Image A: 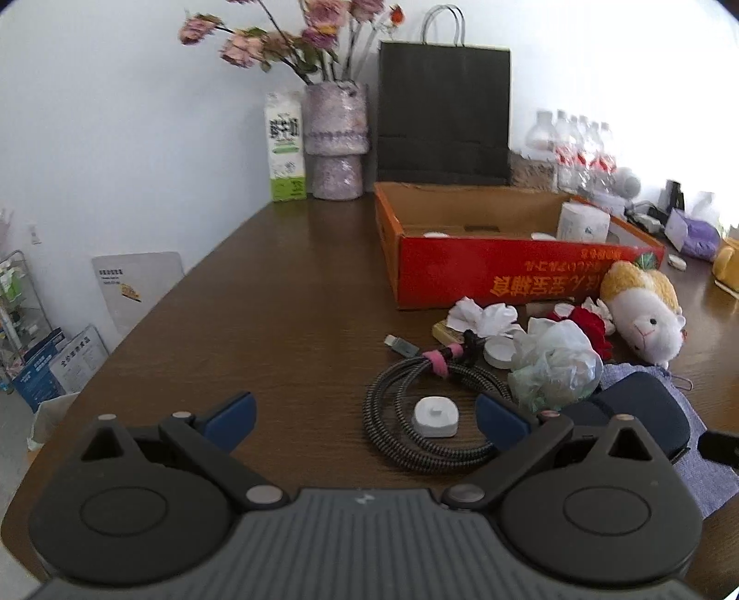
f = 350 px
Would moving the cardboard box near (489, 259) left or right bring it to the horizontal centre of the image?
left

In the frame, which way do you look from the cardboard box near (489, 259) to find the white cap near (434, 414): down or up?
down

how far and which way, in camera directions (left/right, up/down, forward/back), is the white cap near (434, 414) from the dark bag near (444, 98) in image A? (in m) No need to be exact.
left: 0.11 m, then down: 0.45 m, then back: 0.35 m

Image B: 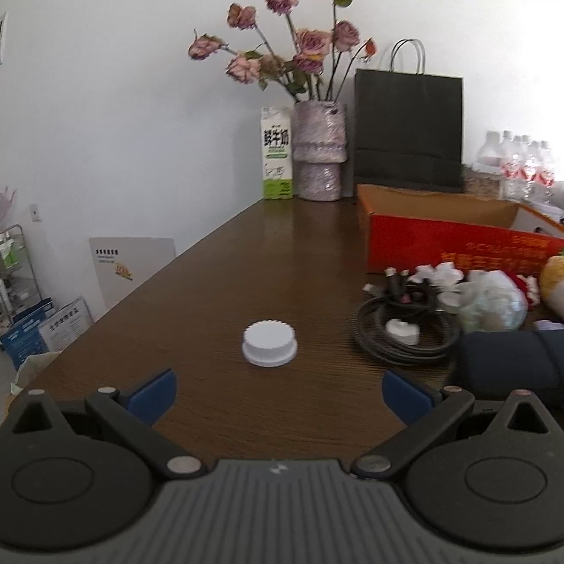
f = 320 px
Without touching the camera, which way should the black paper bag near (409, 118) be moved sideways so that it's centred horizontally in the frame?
left

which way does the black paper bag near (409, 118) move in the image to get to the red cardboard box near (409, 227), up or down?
down

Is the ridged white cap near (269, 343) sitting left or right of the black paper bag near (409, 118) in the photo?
left

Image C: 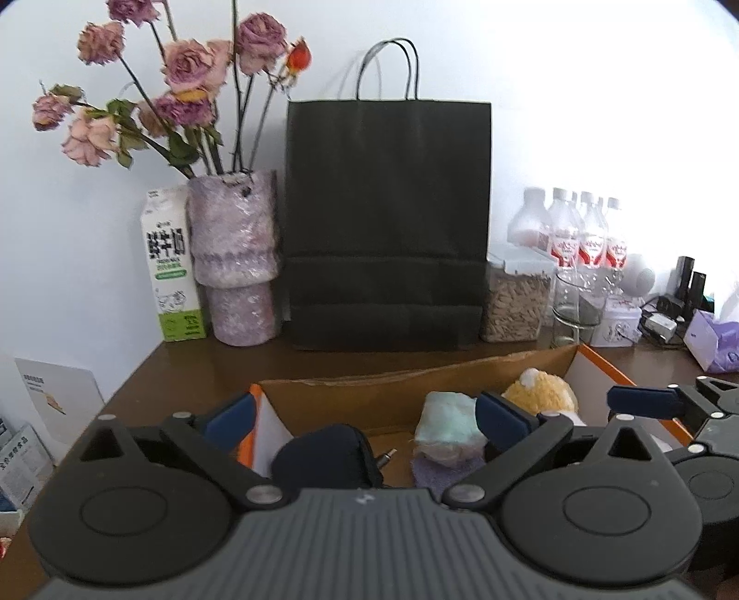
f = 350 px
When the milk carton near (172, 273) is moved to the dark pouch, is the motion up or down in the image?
down

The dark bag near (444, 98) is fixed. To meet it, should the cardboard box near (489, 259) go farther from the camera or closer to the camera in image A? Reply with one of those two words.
farther

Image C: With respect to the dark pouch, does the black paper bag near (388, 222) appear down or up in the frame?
up

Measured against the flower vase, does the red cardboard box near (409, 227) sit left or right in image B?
right

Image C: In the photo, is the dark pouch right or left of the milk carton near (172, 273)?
right

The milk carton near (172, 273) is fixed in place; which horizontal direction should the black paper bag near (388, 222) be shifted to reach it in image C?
left

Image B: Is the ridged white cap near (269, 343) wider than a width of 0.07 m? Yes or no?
no

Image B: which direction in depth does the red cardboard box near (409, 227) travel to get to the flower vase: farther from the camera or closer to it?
farther

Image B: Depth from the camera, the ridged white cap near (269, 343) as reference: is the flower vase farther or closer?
farther

